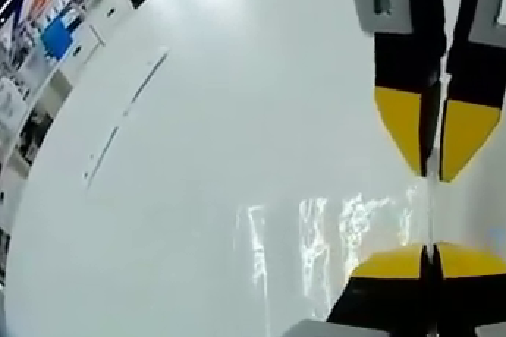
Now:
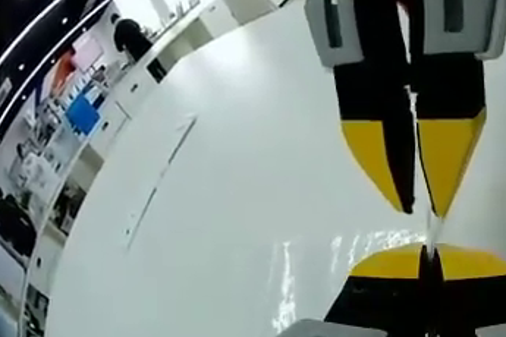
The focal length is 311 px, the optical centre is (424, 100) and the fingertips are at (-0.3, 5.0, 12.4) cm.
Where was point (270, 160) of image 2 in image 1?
[245, 109]
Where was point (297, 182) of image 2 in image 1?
[273, 136]
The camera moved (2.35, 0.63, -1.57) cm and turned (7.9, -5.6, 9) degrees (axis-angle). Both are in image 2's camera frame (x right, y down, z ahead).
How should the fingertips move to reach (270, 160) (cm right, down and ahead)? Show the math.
Match in image 1: (245, 109)
Lens distortion: too large to triangulate
Estimated depth ~ 31.6 cm
Right of the camera ~ -17.4 cm
Down from the camera ~ 6.8 cm
Offset = (right, down, depth) - fingertips = (-17.4, 6.8, 31.6) - (-0.3, 5.0, 12.4) = (-17.1, 1.8, 19.2) cm
Between the fingers? no
